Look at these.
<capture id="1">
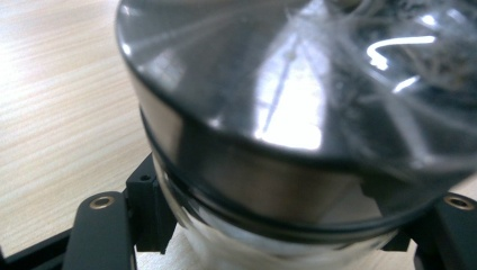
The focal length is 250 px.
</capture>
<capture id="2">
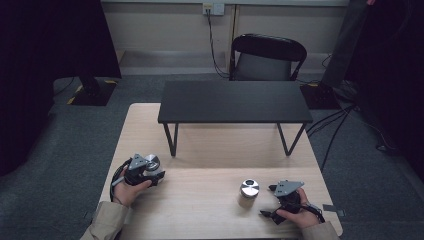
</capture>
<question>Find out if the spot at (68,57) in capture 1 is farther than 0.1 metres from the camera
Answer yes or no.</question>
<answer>yes</answer>
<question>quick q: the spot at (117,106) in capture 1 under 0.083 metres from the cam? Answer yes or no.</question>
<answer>no</answer>
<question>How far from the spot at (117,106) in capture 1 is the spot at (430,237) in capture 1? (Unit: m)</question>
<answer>0.165</answer>
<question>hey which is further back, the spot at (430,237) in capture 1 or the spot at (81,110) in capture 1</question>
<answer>spot at (81,110) in capture 1</answer>
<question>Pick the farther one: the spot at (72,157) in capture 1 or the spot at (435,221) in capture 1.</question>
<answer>spot at (72,157) in capture 1</answer>
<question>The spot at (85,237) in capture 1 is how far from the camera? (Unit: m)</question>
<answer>0.055</answer>
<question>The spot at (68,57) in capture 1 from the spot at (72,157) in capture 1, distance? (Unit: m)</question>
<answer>0.093</answer>
